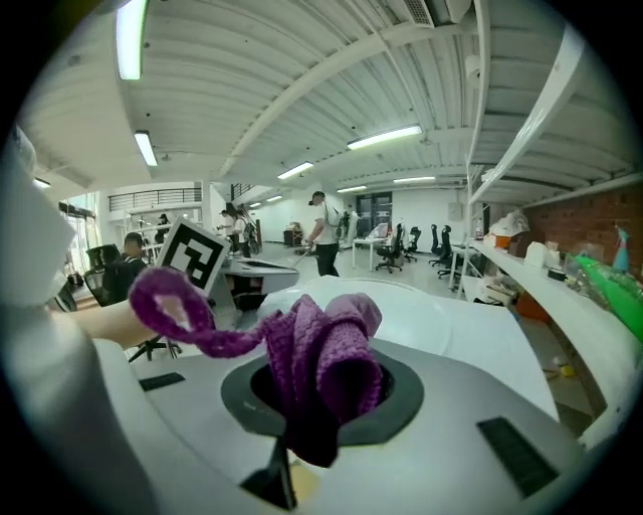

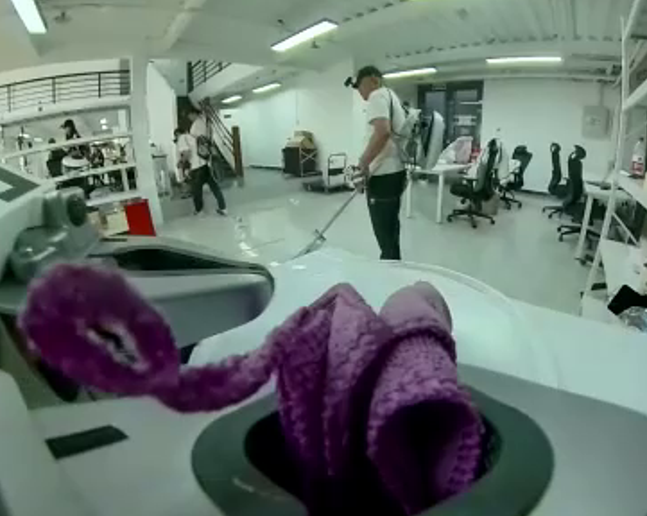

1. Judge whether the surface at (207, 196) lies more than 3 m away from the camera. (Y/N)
Y
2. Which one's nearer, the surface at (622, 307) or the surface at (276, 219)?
the surface at (622, 307)
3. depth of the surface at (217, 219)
4.27 m
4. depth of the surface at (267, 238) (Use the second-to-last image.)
5.89 m
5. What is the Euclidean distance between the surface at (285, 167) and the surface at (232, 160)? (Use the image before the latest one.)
1.50 m
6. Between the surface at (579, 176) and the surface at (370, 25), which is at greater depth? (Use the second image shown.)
the surface at (370, 25)
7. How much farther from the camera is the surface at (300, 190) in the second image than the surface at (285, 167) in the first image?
1.85 m
